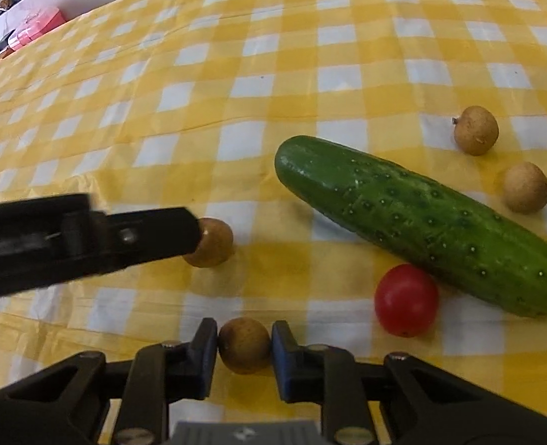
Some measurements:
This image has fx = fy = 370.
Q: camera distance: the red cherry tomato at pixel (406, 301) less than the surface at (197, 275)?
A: Yes.
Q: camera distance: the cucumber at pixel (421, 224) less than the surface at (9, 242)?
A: No.
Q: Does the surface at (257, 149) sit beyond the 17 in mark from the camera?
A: No.
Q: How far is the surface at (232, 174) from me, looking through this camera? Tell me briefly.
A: The camera sees the surface at (232, 174) at a depth of 21.9 cm.
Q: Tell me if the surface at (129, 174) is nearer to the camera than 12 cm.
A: No.
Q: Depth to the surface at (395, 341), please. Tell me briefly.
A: The surface at (395, 341) lies at roughly 15.1 cm from the camera.
